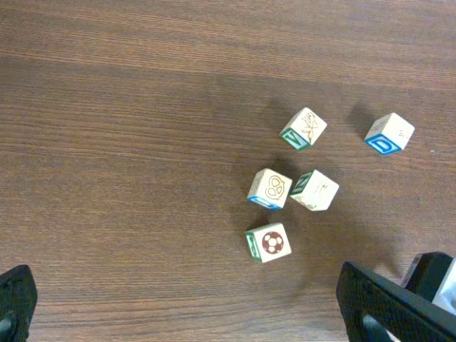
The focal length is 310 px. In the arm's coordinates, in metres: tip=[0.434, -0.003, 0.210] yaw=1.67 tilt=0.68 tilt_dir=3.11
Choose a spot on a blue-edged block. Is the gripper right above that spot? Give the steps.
Blue-edged block: at (379, 142)
Going straight down, the gripper lands at: (164, 252)
Offset right in the image: about 0.236 m
Offset up in the image: about 0.121 m
Image right, in the arm's axes = (cos(yaw), sin(yaw)) = (cos(1.67), sin(1.67)) = (-0.099, 0.995)
Image up, in the arm's axes = (-sin(yaw), cos(yaw)) = (-0.995, -0.099)
Move = offset right * image right + offset up * image up = 0.236 * (-0.099, 0.995) + 0.121 * (-0.995, -0.099) = (-0.144, 0.223) m
New position = tip + move = (0.434, -0.003) + (-0.144, 0.223) = (0.290, 0.220) m
Distance to move = sqrt((-0.144)^2 + 0.223^2) = 0.265 m
Lined up (within 0.02 m)? 0.265 >= 0.02, so no
